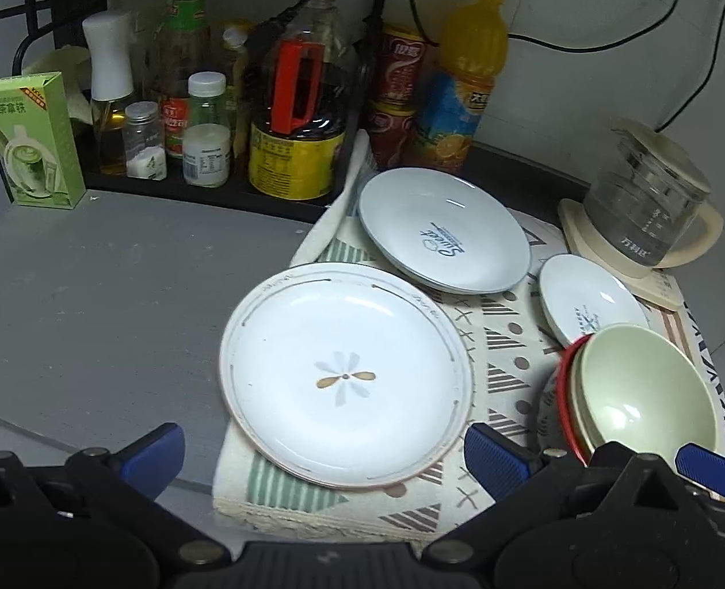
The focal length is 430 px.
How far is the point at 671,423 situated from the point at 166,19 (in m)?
0.65

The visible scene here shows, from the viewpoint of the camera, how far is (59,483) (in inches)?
2.68

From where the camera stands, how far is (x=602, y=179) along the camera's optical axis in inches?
20.29

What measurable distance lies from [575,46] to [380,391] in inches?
20.93

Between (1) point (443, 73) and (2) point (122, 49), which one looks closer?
(2) point (122, 49)

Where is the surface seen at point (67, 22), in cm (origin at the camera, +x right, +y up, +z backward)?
(-36.3, 36.3, -36.7)

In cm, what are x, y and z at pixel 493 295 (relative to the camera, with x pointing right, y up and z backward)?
(14.7, 0.0, -46.5)

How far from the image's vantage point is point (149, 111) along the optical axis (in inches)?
15.69

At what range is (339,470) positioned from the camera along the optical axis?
0.29 metres

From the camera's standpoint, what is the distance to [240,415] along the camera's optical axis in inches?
11.10

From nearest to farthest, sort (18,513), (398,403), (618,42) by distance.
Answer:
(18,513), (398,403), (618,42)

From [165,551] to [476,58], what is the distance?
52.6 centimetres

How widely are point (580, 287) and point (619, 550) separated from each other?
50.7cm

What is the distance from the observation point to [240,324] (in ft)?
1.10

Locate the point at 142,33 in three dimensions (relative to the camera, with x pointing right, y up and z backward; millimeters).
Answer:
(-256, 325, -398)

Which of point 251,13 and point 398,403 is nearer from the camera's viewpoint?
point 398,403

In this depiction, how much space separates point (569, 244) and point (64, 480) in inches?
24.27

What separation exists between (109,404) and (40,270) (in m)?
0.19

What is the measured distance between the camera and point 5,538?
4.3 cm

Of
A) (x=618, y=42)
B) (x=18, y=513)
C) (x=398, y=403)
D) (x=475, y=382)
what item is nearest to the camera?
(x=18, y=513)

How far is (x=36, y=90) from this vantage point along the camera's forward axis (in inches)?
11.70

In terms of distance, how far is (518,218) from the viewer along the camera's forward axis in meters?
0.57

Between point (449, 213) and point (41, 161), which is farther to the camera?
point (449, 213)
